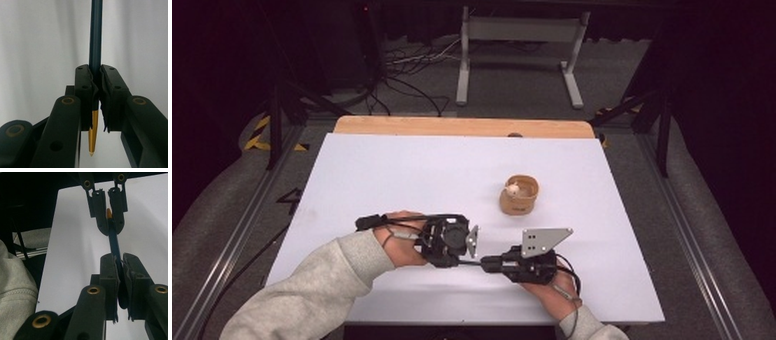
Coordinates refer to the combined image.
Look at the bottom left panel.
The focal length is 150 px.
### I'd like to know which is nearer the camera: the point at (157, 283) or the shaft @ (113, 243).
shaft @ (113, 243)

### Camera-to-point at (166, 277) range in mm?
163

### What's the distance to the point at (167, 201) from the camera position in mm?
307

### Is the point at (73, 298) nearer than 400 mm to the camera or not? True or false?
true

